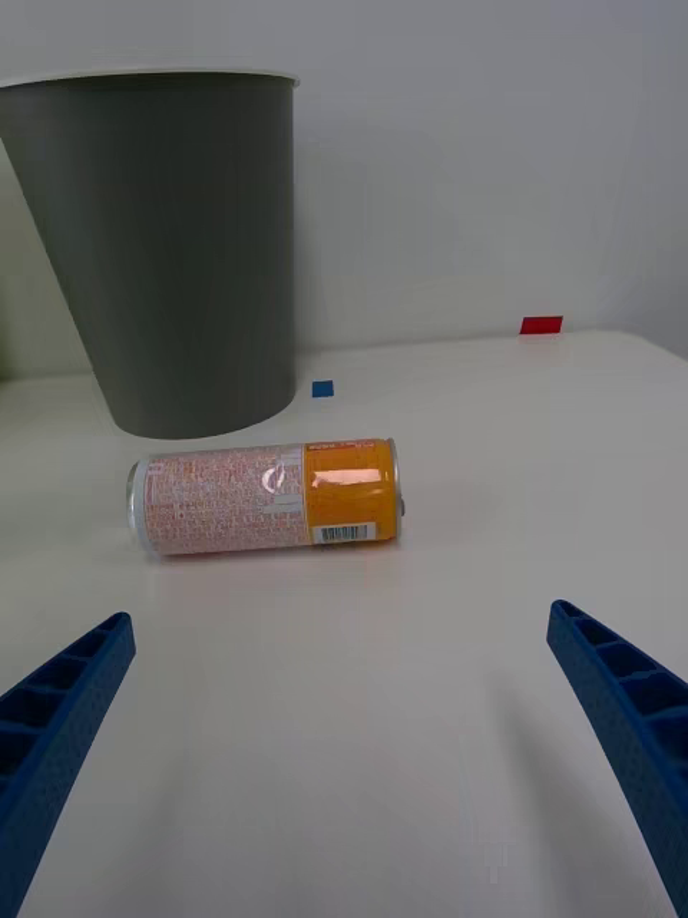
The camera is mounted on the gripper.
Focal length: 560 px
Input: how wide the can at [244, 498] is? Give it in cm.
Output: approx. 5.0 centimetres
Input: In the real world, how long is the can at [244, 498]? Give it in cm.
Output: approx. 13.1 centimetres
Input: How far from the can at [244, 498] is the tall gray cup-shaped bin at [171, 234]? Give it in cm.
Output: approx. 18.3 centimetres
